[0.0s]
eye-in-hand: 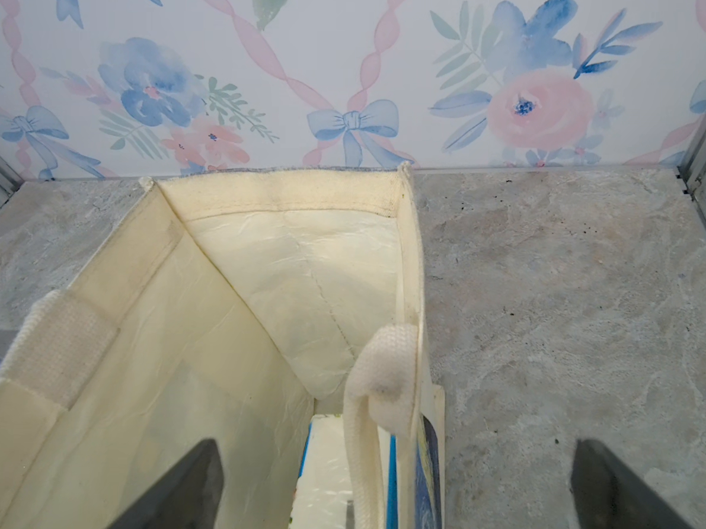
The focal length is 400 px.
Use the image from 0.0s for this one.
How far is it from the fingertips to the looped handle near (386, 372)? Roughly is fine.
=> Around 51 millimeters.
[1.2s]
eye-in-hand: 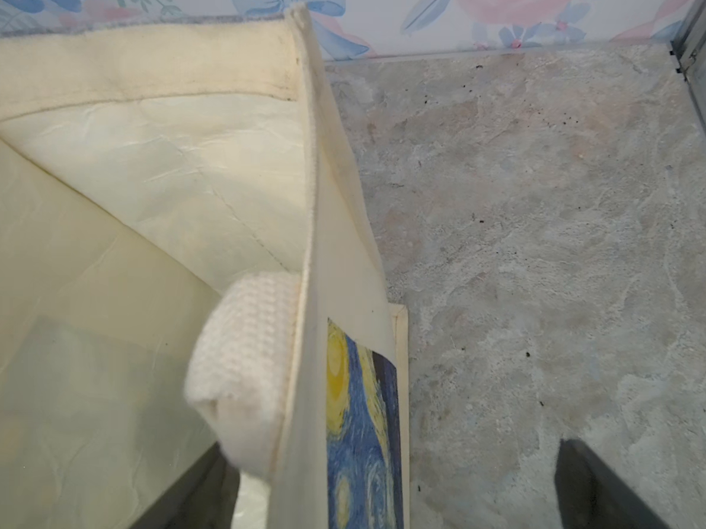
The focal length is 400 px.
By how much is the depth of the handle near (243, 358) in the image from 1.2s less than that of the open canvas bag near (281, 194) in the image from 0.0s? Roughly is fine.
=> 142 millimeters.
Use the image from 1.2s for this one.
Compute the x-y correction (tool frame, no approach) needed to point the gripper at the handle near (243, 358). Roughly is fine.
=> 34 millimeters left, then 30 millimeters up.
